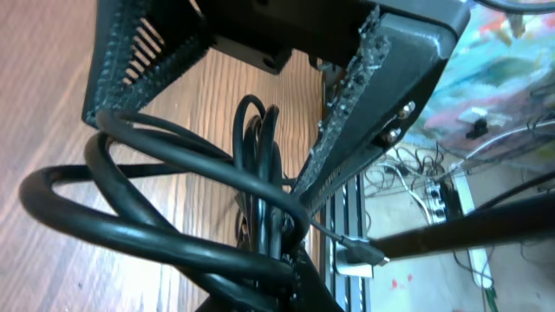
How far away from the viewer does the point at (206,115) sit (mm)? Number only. 416
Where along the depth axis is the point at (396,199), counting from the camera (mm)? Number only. 1357
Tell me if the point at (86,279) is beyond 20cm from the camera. yes
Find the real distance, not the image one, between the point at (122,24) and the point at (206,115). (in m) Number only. 0.302
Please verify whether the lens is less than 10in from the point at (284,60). yes
